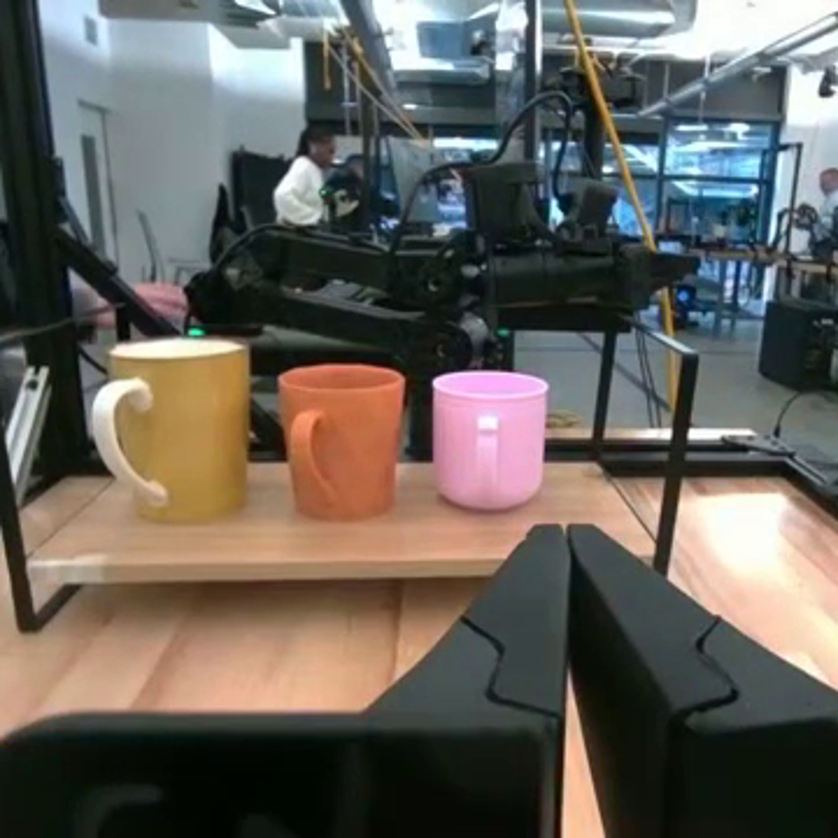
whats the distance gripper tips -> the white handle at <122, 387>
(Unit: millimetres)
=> About 441 mm
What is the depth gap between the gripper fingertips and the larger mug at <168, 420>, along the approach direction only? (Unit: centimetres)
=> About 36.7 cm
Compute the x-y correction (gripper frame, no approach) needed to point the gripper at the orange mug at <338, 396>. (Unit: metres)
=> Left 0.118 m / down 0.102 m
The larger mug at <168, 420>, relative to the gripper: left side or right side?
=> Left
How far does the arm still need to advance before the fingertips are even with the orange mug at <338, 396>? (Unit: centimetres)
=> About 37.8 cm
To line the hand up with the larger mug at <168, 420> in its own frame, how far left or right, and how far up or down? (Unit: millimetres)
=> Left 228 mm / down 114 mm
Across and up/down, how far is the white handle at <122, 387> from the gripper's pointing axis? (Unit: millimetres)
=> Left 248 mm / down 87 mm
